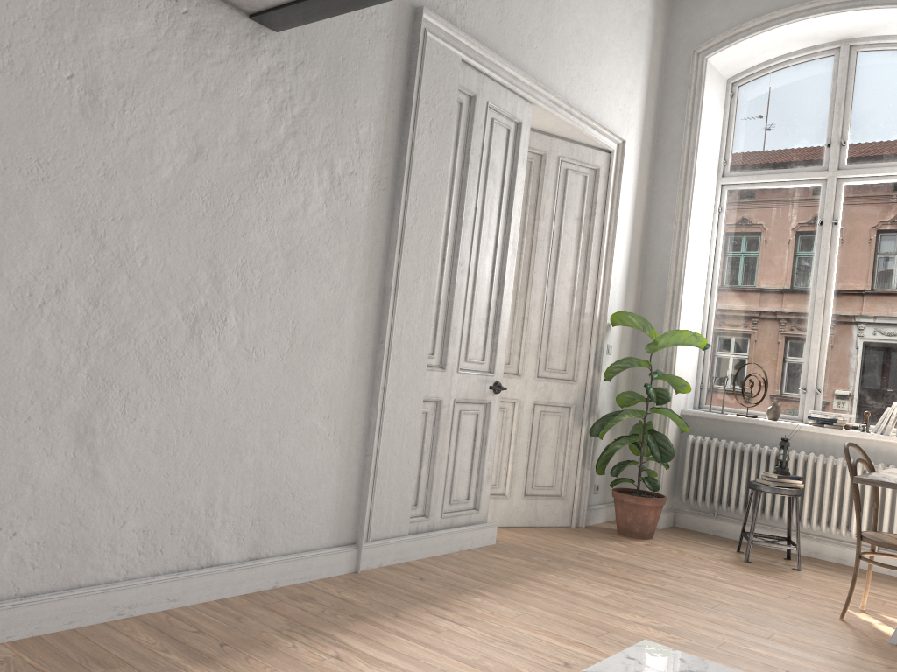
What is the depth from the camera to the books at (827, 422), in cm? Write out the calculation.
Edge pixels: (807, 420), (846, 423)
Real span across the line of sight ≈ 28.5 cm
Span in pixels = √((846 − 807)² + (423 − 420)²) = 39 px
Focal length ≈ 780 px
Distance = focal length × real span ÷ span in pixels = 780 × 28.5 ÷ 39 = 570.0 cm
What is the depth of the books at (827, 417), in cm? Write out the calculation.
Edge pixels: (807, 415), (843, 418)
Real span across the line of sight ≈ 26.6 cm
Span in pixels = √((843 − 807)² + (418 − 415)²) = 36 px
Distance = focal length × real span ÷ span in pixels = 780 × 26.6 ÷ 36 = 576.3 cm
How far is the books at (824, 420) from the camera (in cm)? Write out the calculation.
Edge pixels: (807, 420), (846, 420)
Real span across the line of sight ≈ 28.7 cm
Span in pixels = 846 − 807 = 39 px
Distance = focal length × real span ÷ span in pixels = 780 × 28.7 ÷ 39 = 574.0 cm
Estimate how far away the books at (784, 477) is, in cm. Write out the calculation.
Edge pixels: (761, 475), (802, 478)
Real span across the line of sight ≈ 28.7 cm
Span in pixels = √((802 − 761)² + (478 − 475)²) = 41 px
Distance = focal length × real span ÷ span in pixels = 780 × 28.7 ÷ 41 = 546.0 cm
